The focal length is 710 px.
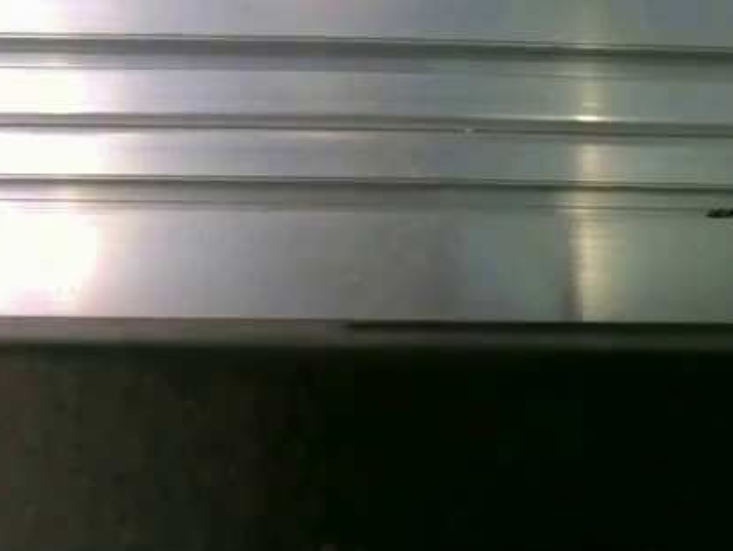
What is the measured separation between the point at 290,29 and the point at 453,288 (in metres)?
0.088

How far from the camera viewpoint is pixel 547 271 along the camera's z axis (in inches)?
8.42

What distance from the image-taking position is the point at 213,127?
205mm

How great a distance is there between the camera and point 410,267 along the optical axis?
21.2 cm

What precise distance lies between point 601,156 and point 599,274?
3.5 cm

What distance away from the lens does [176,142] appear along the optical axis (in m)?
0.205

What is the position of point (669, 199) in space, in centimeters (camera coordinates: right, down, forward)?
(9.1, -2.3, 21.5)

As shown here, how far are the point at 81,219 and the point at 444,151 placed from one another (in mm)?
108

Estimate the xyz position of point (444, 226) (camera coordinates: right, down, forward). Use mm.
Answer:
(23, -15, 212)

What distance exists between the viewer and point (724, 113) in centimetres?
20.9

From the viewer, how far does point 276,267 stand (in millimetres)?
211

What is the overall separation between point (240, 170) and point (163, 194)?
0.079 ft

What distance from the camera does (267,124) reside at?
0.673 ft

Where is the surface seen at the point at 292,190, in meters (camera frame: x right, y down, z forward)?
(-0.022, -0.025, 0.211)

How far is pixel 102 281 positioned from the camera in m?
0.208

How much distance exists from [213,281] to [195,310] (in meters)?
0.010

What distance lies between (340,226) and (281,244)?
0.018 metres

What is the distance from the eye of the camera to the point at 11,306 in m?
0.206
